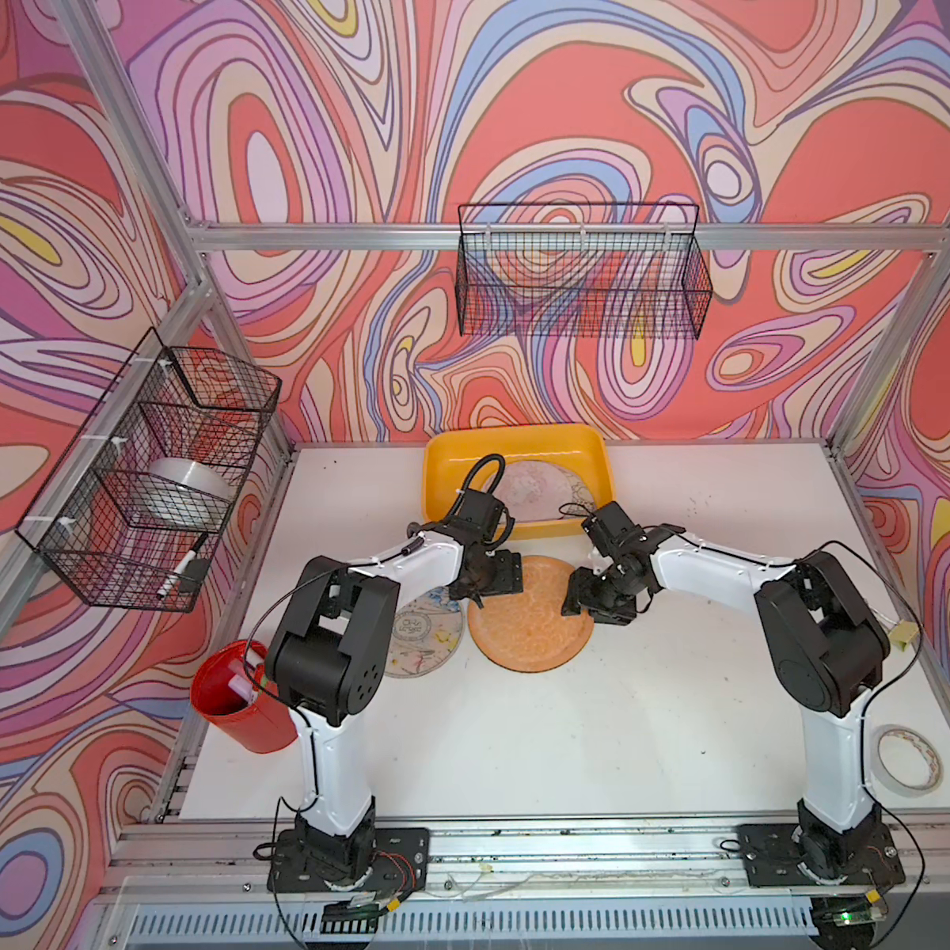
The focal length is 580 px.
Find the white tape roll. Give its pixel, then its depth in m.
(907, 762), 0.823 m
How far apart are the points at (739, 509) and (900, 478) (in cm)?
29.4
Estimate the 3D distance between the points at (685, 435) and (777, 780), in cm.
69.3
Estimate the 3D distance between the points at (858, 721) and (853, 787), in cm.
9.3
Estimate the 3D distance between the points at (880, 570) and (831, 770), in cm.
58.9
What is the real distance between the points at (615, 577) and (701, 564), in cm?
19.6
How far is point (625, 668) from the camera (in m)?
0.92
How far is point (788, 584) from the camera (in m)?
0.57
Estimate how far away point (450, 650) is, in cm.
93.6
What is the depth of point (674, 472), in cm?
119.1
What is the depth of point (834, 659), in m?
0.53
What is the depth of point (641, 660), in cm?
93.0
